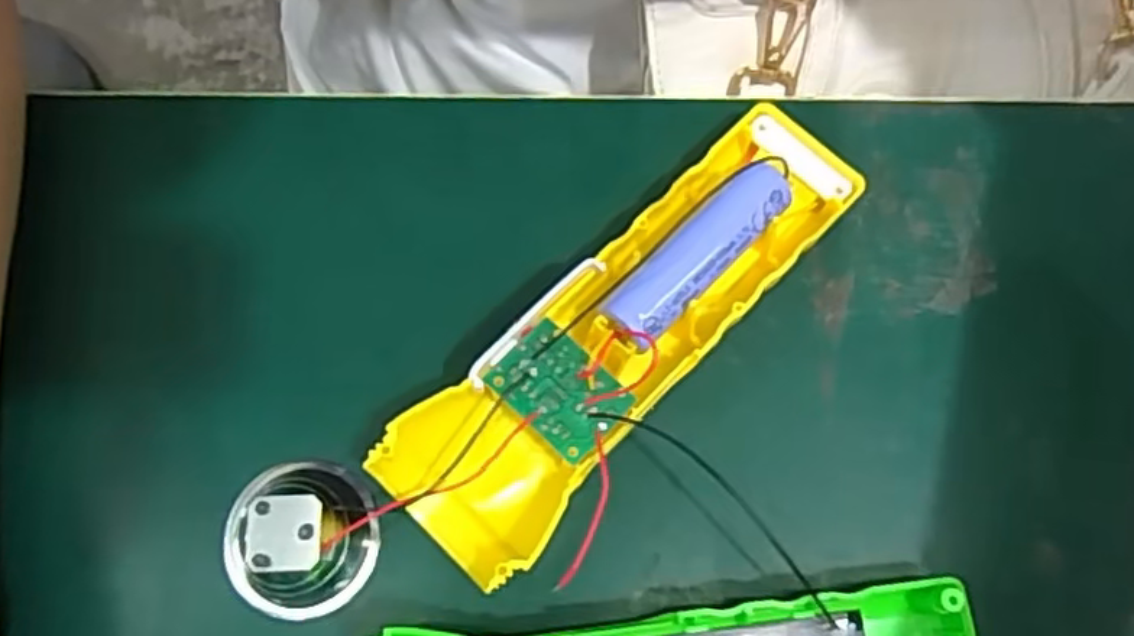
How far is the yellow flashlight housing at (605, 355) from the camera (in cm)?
26.2
